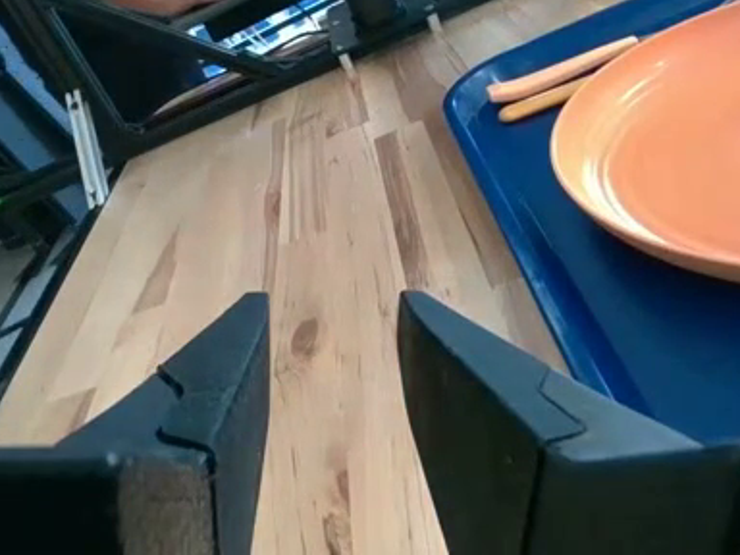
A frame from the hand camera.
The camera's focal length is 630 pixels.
- the plate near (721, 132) horizontal offset from tool tip: Right by 23.1 centimetres.
- lateral move to align with the wooden handle near (507, 91): Right by 16.1 centimetres.
- fingertip plane to the wooden handle near (507, 91): 38.5 centimetres.
